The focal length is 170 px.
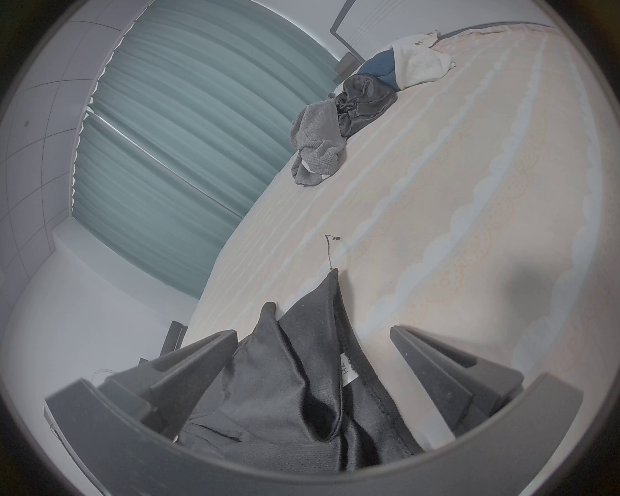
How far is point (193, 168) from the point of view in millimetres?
1253

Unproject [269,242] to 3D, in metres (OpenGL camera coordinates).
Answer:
(-0.087, 0.012, -0.361)

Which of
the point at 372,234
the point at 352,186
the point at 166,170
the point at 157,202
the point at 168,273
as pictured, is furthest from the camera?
the point at 168,273

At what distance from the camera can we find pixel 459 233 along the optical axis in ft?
0.276

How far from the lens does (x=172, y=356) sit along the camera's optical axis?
5.0 centimetres

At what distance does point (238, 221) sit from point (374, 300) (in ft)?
5.666

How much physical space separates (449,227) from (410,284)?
4.7cm

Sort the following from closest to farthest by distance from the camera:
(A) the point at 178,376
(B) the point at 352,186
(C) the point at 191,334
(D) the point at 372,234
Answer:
1. (A) the point at 178,376
2. (D) the point at 372,234
3. (B) the point at 352,186
4. (C) the point at 191,334

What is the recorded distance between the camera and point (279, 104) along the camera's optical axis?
1101 millimetres

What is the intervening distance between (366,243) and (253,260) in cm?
31.1

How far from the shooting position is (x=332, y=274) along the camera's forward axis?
0.466ft

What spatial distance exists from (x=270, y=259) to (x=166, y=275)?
2.446m

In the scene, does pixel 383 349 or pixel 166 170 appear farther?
pixel 166 170

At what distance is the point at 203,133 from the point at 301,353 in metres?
1.711

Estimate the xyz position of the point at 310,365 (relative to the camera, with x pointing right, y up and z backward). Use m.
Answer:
(0.000, -0.087, -0.110)

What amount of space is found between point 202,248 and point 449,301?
210.5cm

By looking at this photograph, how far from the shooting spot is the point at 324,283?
0.142 metres

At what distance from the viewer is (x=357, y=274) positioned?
13.5 centimetres

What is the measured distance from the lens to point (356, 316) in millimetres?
116

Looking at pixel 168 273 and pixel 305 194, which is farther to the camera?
pixel 168 273

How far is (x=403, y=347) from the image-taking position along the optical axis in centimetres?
7.4

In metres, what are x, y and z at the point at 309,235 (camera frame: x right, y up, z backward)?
(-0.001, 0.019, -0.237)

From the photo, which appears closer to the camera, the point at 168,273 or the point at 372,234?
the point at 372,234
